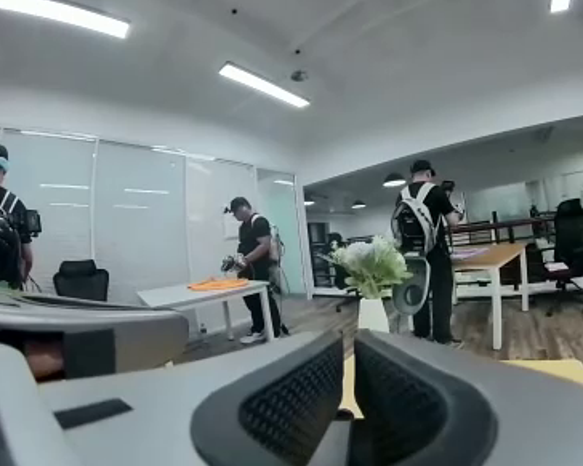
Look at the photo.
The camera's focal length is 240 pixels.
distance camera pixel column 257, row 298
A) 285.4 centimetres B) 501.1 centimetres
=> A
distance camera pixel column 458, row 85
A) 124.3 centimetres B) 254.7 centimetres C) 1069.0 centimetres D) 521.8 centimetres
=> B
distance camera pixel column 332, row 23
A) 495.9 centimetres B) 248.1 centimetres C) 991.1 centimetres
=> B
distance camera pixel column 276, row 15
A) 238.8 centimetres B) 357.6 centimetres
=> A
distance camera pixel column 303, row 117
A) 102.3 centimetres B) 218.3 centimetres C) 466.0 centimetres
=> C
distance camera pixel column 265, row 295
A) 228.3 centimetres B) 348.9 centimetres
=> A
